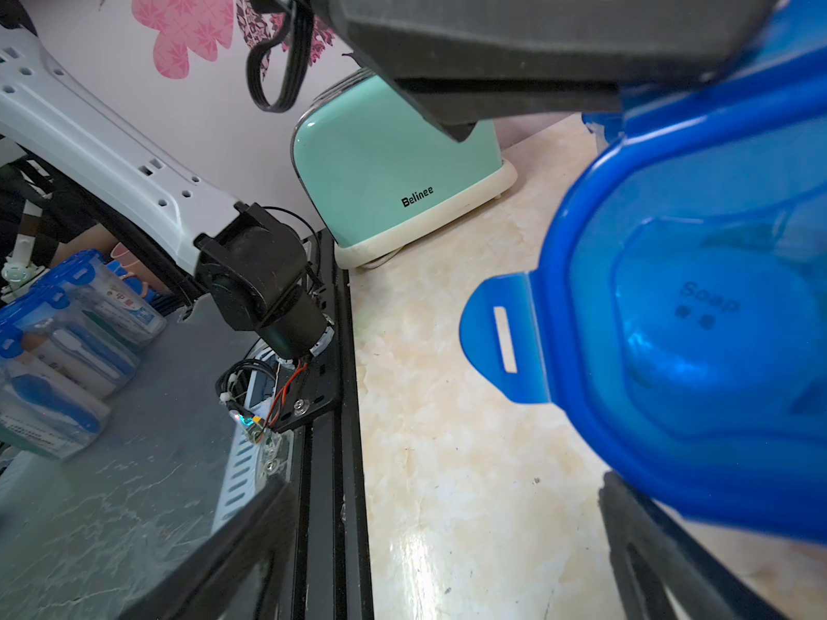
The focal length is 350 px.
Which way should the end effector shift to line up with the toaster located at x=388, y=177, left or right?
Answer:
left
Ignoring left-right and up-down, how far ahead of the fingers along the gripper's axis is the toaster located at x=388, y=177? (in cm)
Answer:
39.2 centimetres
